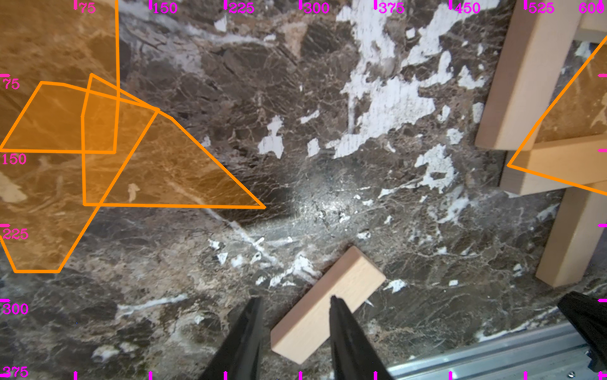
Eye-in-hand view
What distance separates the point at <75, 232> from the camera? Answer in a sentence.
Looking through the camera, the point at <75, 232> is about 11.7 cm away.
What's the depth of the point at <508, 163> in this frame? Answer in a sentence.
Along the camera's viewing axis, the point at <508, 163> is 14.7 cm out.
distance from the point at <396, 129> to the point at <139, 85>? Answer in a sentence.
Between the point at <396, 129> and the point at <139, 85>, the distance is 13.9 cm.
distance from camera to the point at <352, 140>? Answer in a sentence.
The point at <352, 140> lies at roughly 12.8 cm from the camera.
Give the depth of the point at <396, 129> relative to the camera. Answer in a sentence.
In this image, the depth of the point at <396, 129> is roughly 13.0 cm.
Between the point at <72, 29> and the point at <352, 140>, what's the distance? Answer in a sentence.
The distance from the point at <72, 29> to the point at <352, 140> is 14.0 cm.
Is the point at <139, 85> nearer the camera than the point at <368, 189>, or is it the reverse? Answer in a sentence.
Checking the point at <139, 85> against the point at <368, 189>, the one with less depth is the point at <139, 85>.
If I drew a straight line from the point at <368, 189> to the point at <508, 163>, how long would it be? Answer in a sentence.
The segment joining the point at <368, 189> and the point at <508, 163> has a length of 10.1 cm.
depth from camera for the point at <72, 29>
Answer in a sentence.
The photo places the point at <72, 29> at a depth of 9.2 cm.
